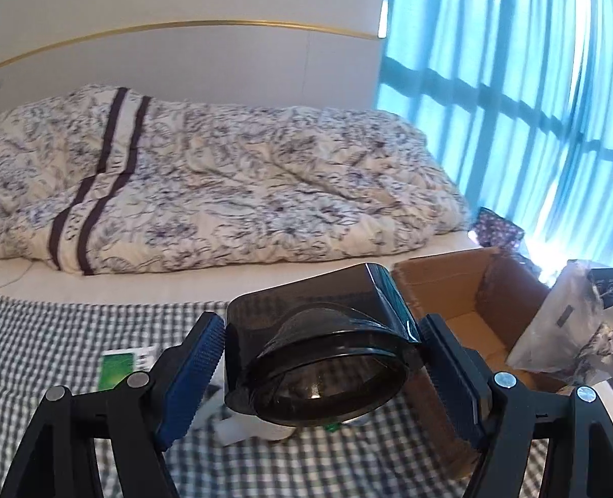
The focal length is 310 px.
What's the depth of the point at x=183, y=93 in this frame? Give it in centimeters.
111.9 centimeters
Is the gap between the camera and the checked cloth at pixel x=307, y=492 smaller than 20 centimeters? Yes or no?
no
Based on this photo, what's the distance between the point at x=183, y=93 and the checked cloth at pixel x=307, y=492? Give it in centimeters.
134.4 centimeters
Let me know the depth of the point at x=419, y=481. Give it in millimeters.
282 millimeters
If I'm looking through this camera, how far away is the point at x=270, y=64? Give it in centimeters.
113.3 centimeters
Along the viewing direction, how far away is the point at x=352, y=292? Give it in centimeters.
11.2 centimeters
